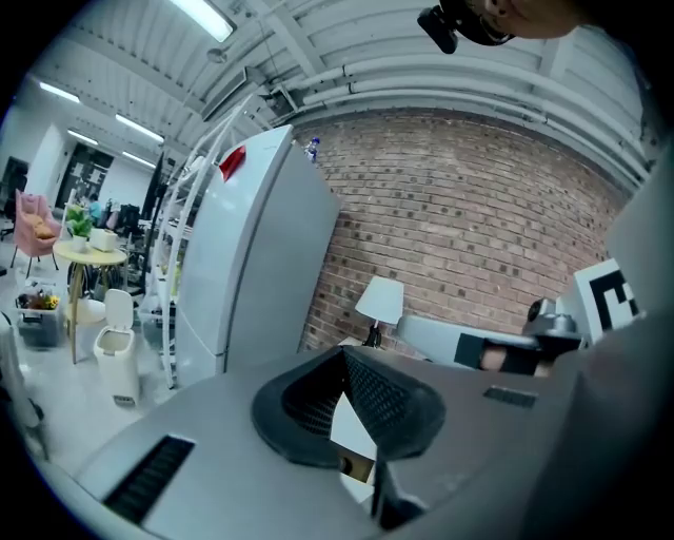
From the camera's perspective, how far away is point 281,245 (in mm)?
603

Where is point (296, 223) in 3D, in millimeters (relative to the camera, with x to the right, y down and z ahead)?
(-175, -186, 640)

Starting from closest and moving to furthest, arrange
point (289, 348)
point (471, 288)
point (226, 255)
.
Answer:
point (226, 255) < point (471, 288) < point (289, 348)

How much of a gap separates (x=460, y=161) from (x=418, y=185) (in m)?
0.331

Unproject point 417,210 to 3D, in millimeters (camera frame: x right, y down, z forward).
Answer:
(437, -317, 802)

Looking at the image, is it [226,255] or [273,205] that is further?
[273,205]

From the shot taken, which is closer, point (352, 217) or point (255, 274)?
point (255, 274)

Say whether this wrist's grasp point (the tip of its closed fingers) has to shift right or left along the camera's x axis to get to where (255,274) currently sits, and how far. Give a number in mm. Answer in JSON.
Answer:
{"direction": "left", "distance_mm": 300}

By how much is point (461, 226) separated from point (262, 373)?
963 mm

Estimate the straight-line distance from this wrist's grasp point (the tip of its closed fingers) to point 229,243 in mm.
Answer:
510

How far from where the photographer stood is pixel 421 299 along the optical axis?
735 mm

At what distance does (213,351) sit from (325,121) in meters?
1.902

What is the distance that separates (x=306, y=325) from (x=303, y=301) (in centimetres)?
23.1

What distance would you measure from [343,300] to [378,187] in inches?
28.34

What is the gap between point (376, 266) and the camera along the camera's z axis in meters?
0.853

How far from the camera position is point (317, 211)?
2.428 feet

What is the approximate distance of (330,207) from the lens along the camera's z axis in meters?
0.826

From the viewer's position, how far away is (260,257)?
52.8 cm

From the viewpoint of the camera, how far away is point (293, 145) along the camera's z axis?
49.6 cm

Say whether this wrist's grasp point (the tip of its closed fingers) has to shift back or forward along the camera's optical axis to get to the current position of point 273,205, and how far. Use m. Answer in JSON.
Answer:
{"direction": "forward", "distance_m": 0.402}

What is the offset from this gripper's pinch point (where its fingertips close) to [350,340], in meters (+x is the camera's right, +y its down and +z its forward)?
(0.054, 0.333, 0.693)

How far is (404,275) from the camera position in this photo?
785 mm

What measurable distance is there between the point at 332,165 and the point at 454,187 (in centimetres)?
85.3

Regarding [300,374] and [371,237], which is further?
[371,237]

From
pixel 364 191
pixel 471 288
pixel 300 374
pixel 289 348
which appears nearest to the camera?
pixel 300 374

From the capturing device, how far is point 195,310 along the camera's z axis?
503 millimetres

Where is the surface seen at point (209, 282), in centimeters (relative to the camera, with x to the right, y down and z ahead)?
(-45.9, 5.2, 47.4)
